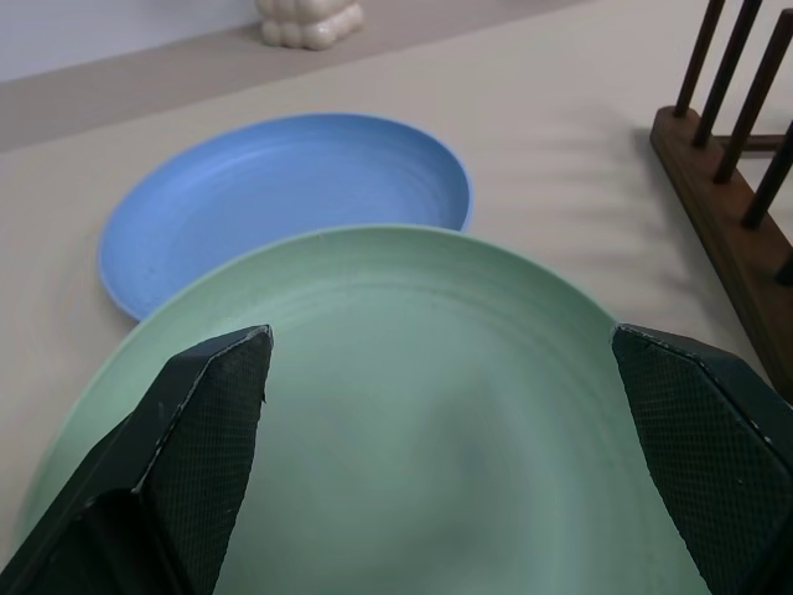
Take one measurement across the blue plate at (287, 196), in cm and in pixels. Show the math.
True span ~ 18.8 cm
Edges: (97, 250), (449, 151)
Span in the image = sqrt((449 - 97)**2 + (250 - 151)**2) = 366 px
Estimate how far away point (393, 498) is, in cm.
14.6
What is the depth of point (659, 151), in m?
0.286
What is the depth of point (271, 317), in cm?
19.4
